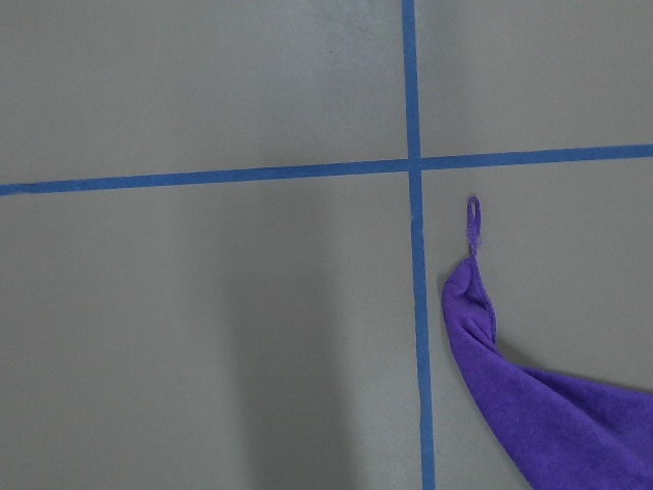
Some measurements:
**distance camera the spot at (68, 344)
(in millimetres) Roughly is fine.**
around 406mm

**What's the range from the camera to the spot at (357, 343) (millimetres)? Roughly is fine.**
around 381mm

**What's the depth to the spot at (422, 393) (millimetres)? Roughly is fine.**
around 377mm

**So is the spot at (364, 475) further from the camera than 500mm, would you say? Return a boolean.**
false

**Tell me how far into the scene the spot at (462, 335) sits, measured from the camera. (in millimetres) Roughly is fine.**
around 350mm

